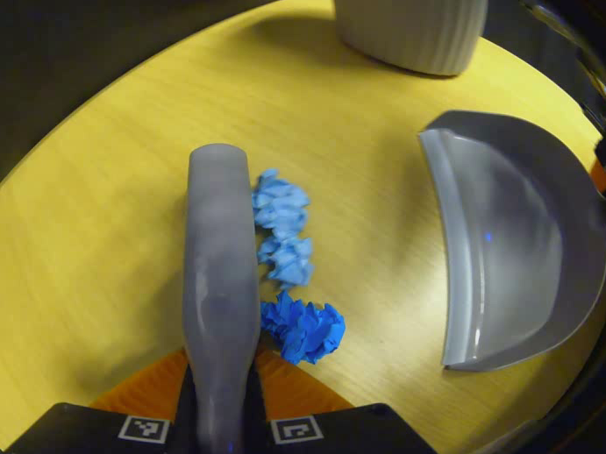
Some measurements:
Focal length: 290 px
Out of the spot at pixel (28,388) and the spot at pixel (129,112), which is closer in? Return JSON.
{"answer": "spot at pixel (28,388)"}
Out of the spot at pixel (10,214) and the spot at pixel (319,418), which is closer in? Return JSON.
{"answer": "spot at pixel (319,418)"}
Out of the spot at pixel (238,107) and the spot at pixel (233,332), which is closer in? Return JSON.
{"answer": "spot at pixel (233,332)"}
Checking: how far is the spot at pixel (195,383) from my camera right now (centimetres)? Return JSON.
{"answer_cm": 9.6}
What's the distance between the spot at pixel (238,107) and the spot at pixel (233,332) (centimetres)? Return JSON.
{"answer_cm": 21.0}
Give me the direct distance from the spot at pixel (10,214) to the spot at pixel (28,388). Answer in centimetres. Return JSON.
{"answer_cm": 21.4}
